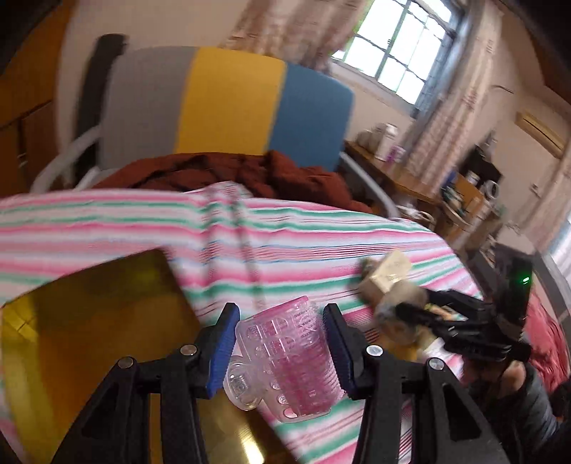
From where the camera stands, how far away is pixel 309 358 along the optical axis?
0.105 meters

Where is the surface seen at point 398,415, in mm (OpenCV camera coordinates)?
(34, 48, 43)

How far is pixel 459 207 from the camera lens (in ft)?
4.423

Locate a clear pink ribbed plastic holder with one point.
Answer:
[289, 361]

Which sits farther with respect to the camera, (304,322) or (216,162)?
(216,162)

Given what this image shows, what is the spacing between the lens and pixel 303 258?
377mm

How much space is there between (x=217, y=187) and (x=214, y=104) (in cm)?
50.9

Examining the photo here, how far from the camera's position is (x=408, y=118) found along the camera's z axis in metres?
1.221

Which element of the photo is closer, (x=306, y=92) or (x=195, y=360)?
(x=195, y=360)

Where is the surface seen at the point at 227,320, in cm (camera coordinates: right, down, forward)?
(-2.6, 3.5, 10.3)

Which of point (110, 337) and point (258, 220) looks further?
point (258, 220)

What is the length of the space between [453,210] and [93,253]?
204.2cm

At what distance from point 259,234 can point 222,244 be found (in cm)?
7.3

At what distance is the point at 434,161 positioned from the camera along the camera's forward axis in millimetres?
1229

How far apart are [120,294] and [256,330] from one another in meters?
0.221

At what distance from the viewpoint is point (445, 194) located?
1.392m

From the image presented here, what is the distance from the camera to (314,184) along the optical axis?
571 millimetres

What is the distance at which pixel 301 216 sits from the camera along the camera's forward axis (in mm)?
461
